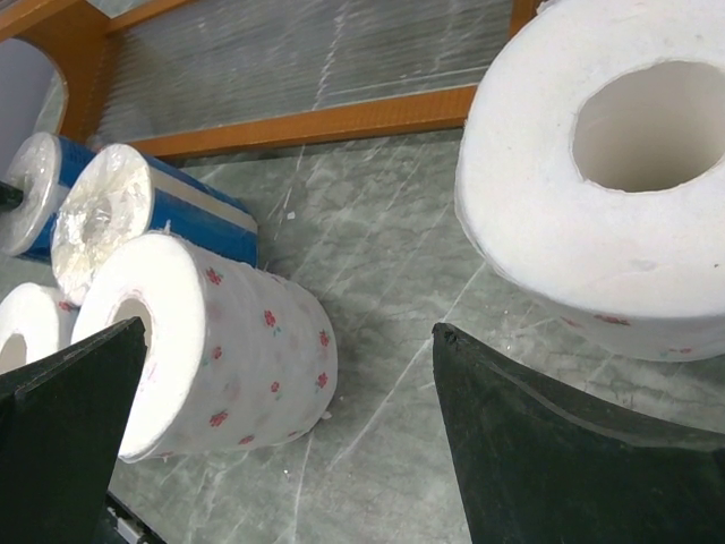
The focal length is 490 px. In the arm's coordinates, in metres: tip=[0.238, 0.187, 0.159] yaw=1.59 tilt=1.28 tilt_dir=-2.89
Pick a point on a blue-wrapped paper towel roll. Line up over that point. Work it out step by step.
Blue-wrapped paper towel roll: pixel (133, 197)
Spot straight below the gripper: (460, 378)
Offset right in the picture ≈ -0.153 m
Offset up in the picture ≈ 0.108 m
Picture right, in the arm's axes = (cos(yaw), sin(yaw)) = (cos(1.59), sin(1.59)) = (-0.019, 1.000)
Picture up, in the arm's axes = (-sin(yaw), cos(yaw)) = (-1.000, -0.019)
Move = offset right · picture right + offset up · picture up = -0.153 · (-0.019, 1.000) + 0.108 · (-1.000, -0.019) = (-0.105, -0.155) m
Target = tip + move = (0.238, 0.187) + (-0.105, -0.155) = (0.133, 0.032) m
Distance to move = √((-0.105)² + (-0.155)²) = 0.187 m
Already lined up (within 0.02 m)? 0.187 ≥ 0.02, so no
